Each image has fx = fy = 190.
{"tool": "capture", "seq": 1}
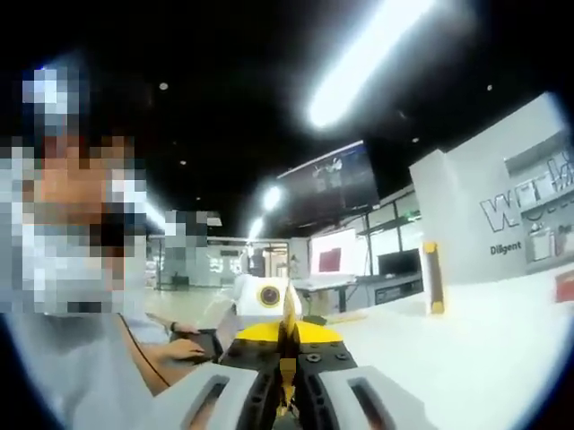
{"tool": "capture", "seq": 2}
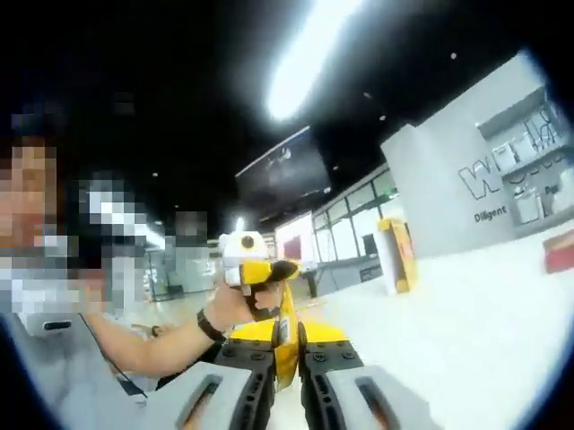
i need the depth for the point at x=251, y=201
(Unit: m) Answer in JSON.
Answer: {"value_m": 1.07}
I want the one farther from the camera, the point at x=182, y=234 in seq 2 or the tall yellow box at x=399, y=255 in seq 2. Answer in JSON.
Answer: {"value": "point at x=182, y=234 in seq 2"}
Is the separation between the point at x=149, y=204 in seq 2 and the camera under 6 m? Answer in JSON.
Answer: {"value": true}
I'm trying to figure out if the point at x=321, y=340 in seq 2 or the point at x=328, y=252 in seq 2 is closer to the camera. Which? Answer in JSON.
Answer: {"value": "point at x=321, y=340 in seq 2"}
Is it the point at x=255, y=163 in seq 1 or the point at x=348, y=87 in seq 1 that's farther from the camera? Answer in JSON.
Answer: {"value": "point at x=255, y=163 in seq 1"}
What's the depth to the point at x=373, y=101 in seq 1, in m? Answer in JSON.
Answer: {"value_m": 1.69}
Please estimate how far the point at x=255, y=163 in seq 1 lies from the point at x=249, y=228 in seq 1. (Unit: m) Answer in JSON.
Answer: {"value_m": 2.54}
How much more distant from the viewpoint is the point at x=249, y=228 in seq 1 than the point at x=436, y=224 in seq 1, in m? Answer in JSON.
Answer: {"value_m": 2.95}
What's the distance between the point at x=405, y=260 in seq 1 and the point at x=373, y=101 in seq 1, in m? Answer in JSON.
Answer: {"value_m": 2.70}
